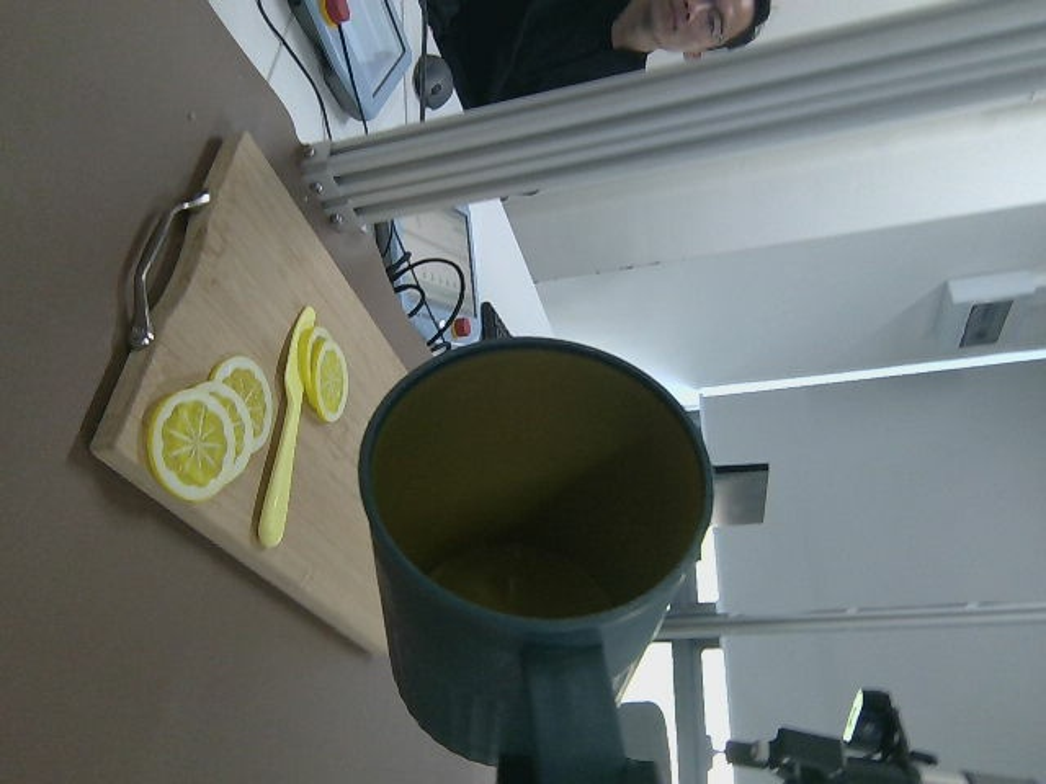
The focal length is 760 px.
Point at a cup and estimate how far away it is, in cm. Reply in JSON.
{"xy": [535, 481], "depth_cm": 22.6}
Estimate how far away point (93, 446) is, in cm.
36.2
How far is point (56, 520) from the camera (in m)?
0.343
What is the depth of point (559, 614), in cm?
22.8
